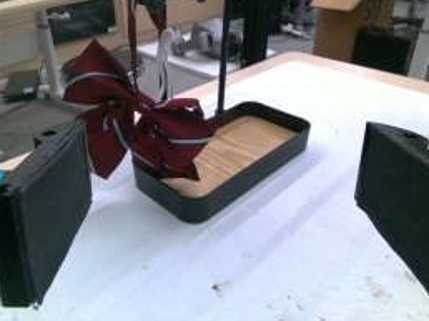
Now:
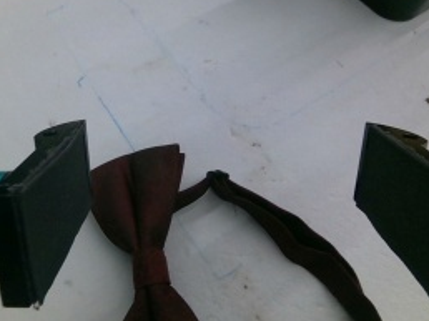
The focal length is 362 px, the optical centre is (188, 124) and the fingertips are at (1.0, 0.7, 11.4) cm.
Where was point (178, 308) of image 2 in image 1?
out of view
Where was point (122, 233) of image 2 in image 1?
out of view
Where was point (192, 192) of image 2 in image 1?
out of view
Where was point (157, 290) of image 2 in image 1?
out of view
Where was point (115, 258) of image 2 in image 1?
out of view
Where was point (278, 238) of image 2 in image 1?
out of view
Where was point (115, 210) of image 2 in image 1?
out of view
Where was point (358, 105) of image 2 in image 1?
[154, 302]
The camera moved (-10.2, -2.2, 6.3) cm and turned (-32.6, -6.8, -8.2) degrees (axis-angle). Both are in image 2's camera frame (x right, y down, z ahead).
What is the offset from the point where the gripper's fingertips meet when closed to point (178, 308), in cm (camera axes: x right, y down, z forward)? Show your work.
Same point in image 1: out of view, so can't triangulate
Depth by eye ≈ 15.2 cm
Right of the camera = (x − centre x) × depth ÷ focal length = (178 − 188) × 15.2 ÷ 362 = -0.4 cm
Down from the camera = (y − centre y) × depth ÷ focal length = (308 − 124) × 15.2 ÷ 362 = 7.7 cm
From the fingertips = (right, down, depth) − fingertips = (-0.4, 7.7, 15.2) − (1.0, 0.7, 11.4) = (-1.4, 7.0, 3.8) cm
If I closed now, would that point be between the fingertips? no
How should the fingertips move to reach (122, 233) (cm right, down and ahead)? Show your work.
Same point in image 1: out of view, so can't triangulate
Depth by eye ≈ 17.1 cm
Right of the camera = (x − centre x) × depth ÷ focal length = (122 − 188) × 17.1 ÷ 362 = -3.1 cm
Down from the camera = (y − centre y) × depth ÷ focal length = (233 − 124) × 17.1 ÷ 362 = 5.1 cm
From the fingertips = (right, down, depth) − fingertips = (-3.1, 5.1, 17.1) − (1.0, 0.7, 11.4) = (-4.1, 4.4, 5.7) cm
If I closed now, would that point be between the fingertips? no
